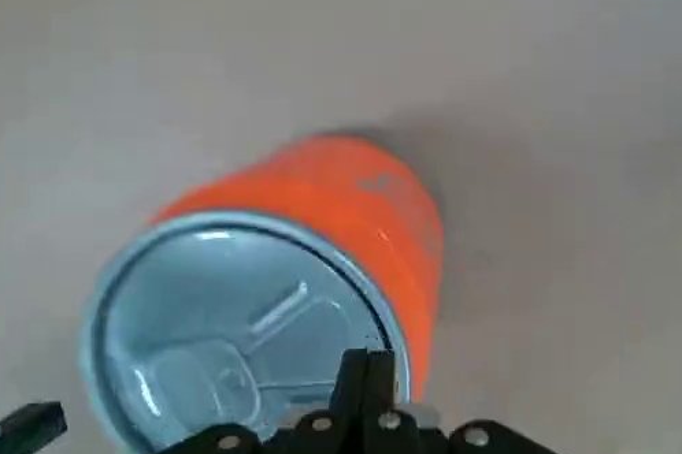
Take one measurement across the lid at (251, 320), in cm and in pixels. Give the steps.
True span ≈ 14.0 cm
Opposite edges: (83, 366), (373, 287)
Span in pixels = √((373 - 83)² + (366 - 287)²) = 301 px
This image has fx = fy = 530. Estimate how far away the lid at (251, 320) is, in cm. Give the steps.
Distance from the camera = focal length · true span / span in pixels = 530 · 14.0 / 301 = 24.7 cm
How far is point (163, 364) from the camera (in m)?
0.248
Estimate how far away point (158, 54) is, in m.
0.434
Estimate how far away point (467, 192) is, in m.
0.432
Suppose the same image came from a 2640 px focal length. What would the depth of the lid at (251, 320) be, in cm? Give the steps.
Distance from the camera = focal length · true span / span in pixels = 2640 · 14.0 / 301 = 122.8 cm
